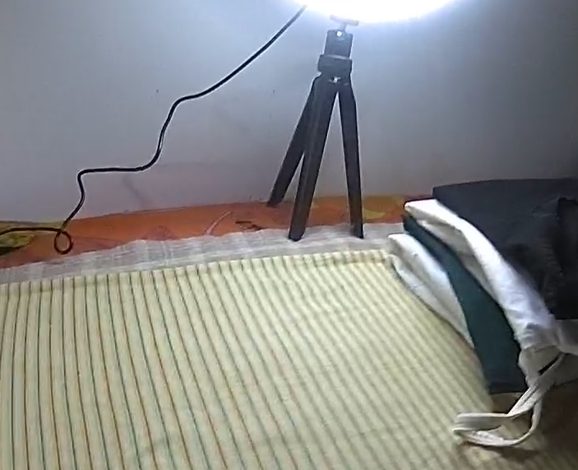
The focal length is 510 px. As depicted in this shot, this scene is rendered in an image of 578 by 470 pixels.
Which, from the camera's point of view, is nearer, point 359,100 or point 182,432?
point 182,432

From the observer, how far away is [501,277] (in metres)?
0.323

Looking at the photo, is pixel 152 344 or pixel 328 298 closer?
pixel 152 344

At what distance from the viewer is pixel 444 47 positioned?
545 mm

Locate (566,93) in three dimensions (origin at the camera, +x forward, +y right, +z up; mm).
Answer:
(639, 398, 224)

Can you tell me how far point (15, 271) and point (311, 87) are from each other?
0.335 metres

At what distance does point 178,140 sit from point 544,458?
0.421 meters

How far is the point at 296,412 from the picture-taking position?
29.8cm

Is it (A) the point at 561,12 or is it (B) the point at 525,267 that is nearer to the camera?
(B) the point at 525,267

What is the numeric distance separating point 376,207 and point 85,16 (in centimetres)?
37.3

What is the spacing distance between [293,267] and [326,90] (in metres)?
0.166

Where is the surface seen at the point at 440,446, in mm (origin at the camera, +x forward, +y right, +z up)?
(284, 96, -127)

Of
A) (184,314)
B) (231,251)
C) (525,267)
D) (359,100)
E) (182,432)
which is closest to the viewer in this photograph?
(182,432)

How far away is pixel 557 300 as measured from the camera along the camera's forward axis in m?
0.281

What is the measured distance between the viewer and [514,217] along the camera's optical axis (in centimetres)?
36.9

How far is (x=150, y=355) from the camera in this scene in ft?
1.069

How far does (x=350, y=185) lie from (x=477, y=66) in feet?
0.816

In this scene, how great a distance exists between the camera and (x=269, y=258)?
1.464 feet

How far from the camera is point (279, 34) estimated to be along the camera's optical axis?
1.498 ft

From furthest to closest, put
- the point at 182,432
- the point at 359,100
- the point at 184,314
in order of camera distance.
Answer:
the point at 359,100
the point at 184,314
the point at 182,432

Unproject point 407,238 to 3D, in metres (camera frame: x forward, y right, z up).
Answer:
(0.445, 0.106, -0.001)

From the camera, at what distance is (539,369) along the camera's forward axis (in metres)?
0.303

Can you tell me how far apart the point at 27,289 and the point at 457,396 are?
13.46 inches
